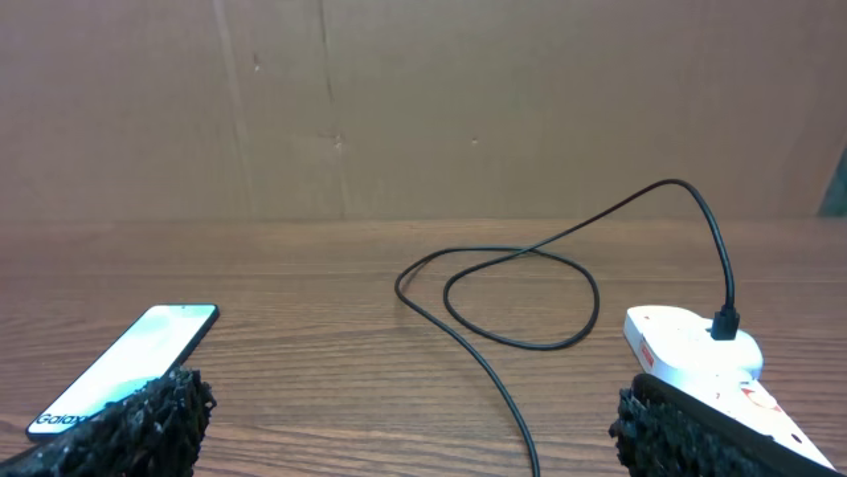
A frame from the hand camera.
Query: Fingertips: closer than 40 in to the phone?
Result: Yes.
